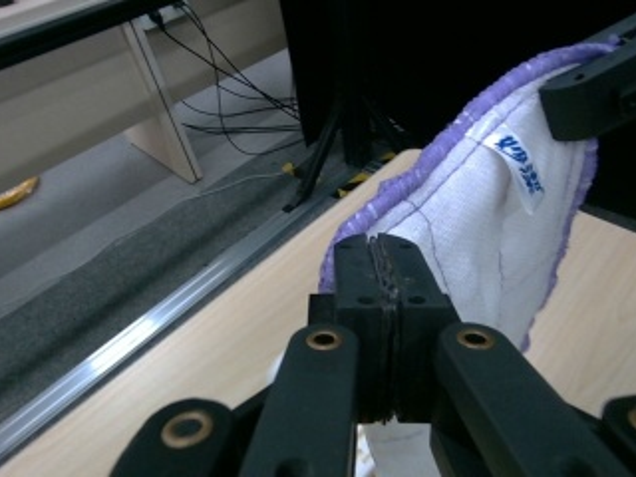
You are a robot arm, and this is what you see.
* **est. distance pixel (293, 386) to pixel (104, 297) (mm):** 1530
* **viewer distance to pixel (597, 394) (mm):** 362
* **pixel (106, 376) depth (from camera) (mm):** 1206
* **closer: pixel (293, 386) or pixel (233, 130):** pixel (293, 386)
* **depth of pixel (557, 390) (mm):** 371
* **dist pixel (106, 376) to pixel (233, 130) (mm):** 1224
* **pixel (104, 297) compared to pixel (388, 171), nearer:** pixel (388, 171)
